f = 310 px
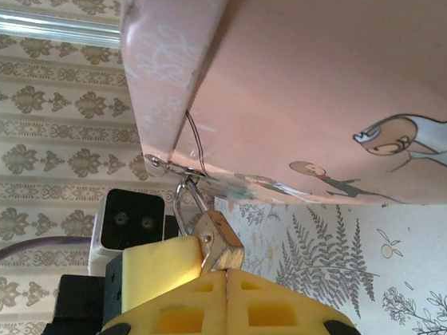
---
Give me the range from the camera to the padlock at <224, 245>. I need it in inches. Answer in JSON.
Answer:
{"answer_in": 4.5}
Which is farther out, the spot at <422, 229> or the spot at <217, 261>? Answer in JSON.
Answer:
{"answer": "spot at <422, 229>"}
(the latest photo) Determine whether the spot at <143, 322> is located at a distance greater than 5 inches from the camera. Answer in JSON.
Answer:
{"answer": false}
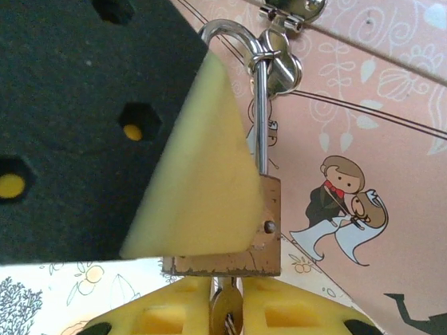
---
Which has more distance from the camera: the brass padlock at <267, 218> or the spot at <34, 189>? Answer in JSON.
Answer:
{"answer": "brass padlock at <267, 218>"}
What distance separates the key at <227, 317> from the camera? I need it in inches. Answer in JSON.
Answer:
{"answer_in": 3.0}
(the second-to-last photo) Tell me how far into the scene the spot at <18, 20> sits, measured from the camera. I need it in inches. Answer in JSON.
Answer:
{"answer_in": 28.1}
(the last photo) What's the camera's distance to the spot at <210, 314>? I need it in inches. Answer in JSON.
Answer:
{"answer_in": 3.0}
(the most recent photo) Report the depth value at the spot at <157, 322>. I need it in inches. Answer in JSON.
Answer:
{"answer_in": 2.9}
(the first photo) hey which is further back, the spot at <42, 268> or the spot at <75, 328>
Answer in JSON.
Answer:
{"answer": "spot at <42, 268>"}
